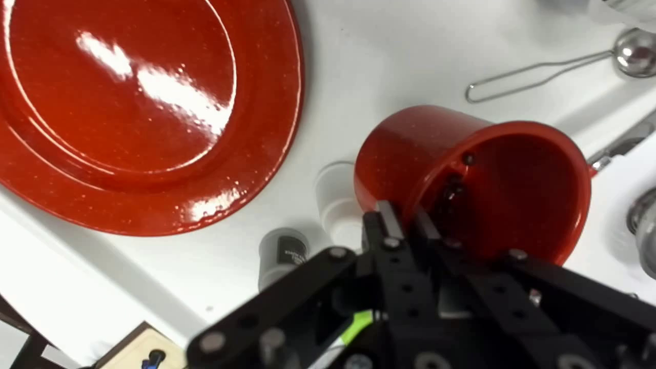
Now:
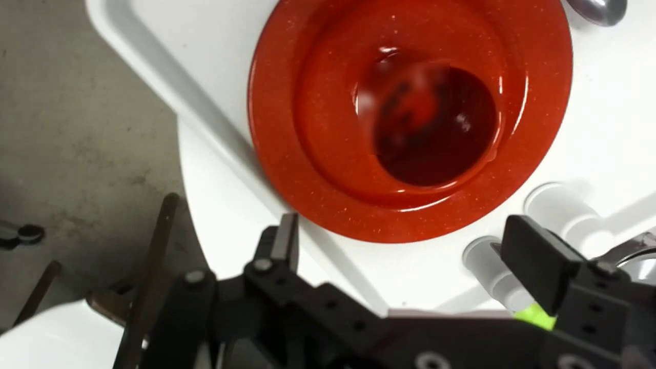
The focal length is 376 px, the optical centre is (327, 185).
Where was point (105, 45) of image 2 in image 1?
hidden
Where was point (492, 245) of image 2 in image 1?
[279, 238]
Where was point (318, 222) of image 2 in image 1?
[52, 211]
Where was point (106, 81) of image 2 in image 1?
hidden
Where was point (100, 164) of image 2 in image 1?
hidden
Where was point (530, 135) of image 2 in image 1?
[273, 100]
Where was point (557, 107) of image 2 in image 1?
[291, 63]
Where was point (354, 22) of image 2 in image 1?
out of view
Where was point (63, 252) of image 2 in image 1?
hidden
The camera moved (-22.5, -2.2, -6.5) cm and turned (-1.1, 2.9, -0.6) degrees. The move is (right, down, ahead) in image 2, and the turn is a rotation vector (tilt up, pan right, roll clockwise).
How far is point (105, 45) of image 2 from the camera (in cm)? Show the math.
Same point in image 1: hidden, so can't triangulate
Depth ≈ 104.1 cm
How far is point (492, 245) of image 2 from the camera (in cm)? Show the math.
Same point in image 1: (279, 238)
Lens distortion: small
Without the rotation = (279, 238) rotated by (1.1, -2.9, 0.6) degrees = (259, 230)
Disparity in x = 259 - 492 = -233 px
Pixels from centre = 259 - 327 = -68 px
Depth = (focal length · move right - pixels from centre · move ahead) / disparity = (376 · (-22.5) - (-68) · (-6.5)) / (-233) = (-8460 - 442) / (-233) = -8902 / (-233) = 38.2 cm
